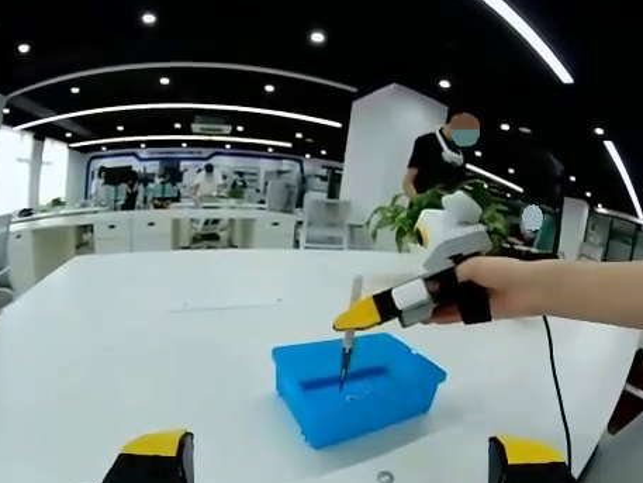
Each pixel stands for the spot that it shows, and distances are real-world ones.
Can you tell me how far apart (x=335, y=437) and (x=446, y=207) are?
0.256 m

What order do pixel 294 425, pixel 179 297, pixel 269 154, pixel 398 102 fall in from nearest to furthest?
1. pixel 294 425
2. pixel 179 297
3. pixel 398 102
4. pixel 269 154

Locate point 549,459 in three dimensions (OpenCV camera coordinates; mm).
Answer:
(74, 67, 54)

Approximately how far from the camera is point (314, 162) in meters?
5.206

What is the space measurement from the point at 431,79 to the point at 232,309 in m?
3.450

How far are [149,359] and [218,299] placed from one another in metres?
0.255

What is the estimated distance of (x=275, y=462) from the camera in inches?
8.03

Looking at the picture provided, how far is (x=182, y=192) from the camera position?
4773mm

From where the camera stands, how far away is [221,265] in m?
0.866

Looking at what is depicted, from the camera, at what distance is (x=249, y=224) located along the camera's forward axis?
9.671 feet

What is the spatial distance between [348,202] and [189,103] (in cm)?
307.0

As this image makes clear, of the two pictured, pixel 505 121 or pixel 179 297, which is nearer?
pixel 179 297

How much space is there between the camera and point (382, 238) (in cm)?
278.6

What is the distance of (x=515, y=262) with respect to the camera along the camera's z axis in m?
0.241

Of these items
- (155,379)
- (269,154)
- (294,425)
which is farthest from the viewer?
(269,154)

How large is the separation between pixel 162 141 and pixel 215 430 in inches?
223.71

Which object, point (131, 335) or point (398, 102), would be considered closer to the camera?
point (131, 335)

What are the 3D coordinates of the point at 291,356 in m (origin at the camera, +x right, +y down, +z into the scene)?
(-0.035, 0.130, 0.317)

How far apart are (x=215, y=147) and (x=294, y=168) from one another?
1.502m

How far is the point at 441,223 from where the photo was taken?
0.290 meters

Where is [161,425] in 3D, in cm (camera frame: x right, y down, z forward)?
(-16.7, 17.4, 22.3)

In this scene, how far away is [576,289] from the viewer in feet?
0.645

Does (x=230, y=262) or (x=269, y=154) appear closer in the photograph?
(x=230, y=262)
